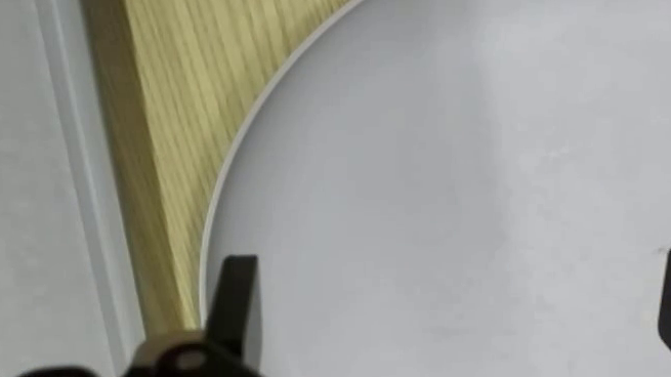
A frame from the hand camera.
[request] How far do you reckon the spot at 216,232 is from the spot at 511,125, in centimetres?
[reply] 11.3
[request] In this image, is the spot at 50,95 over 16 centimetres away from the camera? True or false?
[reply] True.
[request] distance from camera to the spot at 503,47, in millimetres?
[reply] 264
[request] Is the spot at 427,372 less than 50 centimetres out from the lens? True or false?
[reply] True.
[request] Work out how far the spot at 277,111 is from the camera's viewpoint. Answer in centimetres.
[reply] 26.1
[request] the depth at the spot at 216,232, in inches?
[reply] 10.6
